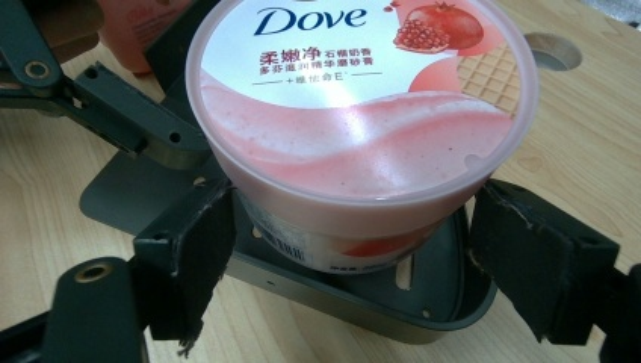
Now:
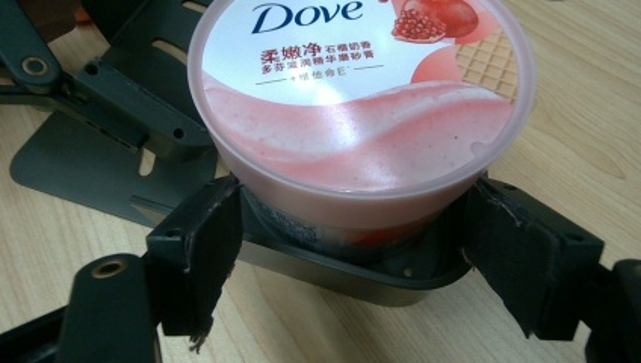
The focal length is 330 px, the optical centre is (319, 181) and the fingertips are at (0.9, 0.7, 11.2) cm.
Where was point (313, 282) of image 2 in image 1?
[344, 318]
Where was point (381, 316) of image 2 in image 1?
[403, 353]
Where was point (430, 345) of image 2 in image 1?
out of view
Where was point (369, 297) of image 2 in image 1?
[391, 333]
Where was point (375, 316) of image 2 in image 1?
[398, 352]
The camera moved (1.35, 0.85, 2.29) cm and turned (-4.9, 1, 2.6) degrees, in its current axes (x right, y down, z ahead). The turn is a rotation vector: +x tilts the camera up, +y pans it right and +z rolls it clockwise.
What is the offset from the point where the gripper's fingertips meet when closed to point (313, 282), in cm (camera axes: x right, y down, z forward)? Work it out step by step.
Match in image 1: (344, 318)
Lens distortion: small
Without the rotation = (344, 318) rotated by (4.9, -1, -2.6) degrees = (343, 285)
Shift in x = 343 - 313 = 30 px
Pixels from centre = 343 - 319 = 24 px
Depth = (focal length * move right - pixels from centre * move ahead) / shift = (330 * 1.35 - 24 * 2.29) / 30 = (445.5 - 54.96) / 30 = 390.54 / 30 = 13.0 cm
Right of the camera = (x - centre x) * depth / focal length = (313 - 319) * 13.0 / 330 = -0.2 cm
Down from the camera = (y - centre y) * depth / focal length = (282 - 181) * 13.0 / 330 = 4.0 cm
From the fingertips = (right, down, depth) - fingertips = (-0.2, 4.0, 13.0) - (0.9, 0.7, 11.2) = (-1.1, 3.3, 1.8) cm
Between the fingers? no
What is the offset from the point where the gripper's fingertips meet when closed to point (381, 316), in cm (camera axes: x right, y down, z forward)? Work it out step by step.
Match in image 1: (403, 353)
Lens distortion: small
Without the rotation = (403, 353) rotated by (4.9, -1, -2.6) degrees = (401, 314)
Shift in x = 401 - 381 = 20 px
Pixels from centre = 401 - 319 = 82 px
Depth = (focal length * move right - pixels from centre * move ahead) / shift = (330 * 1.35 - 82 * 2.29) / 20 = (445.5 - 187.78) / 20 = 257.72 / 20 = 12.9 cm
Right of the camera = (x - centre x) * depth / focal length = (381 - 319) * 12.9 / 330 = 2.4 cm
Down from the camera = (y - centre y) * depth / focal length = (316 - 181) * 12.9 / 330 = 5.3 cm
From the fingertips = (right, down, depth) - fingertips = (2.4, 5.3, 12.9) - (0.9, 0.7, 11.2) = (1.5, 4.6, 1.7) cm
Between the fingers? no
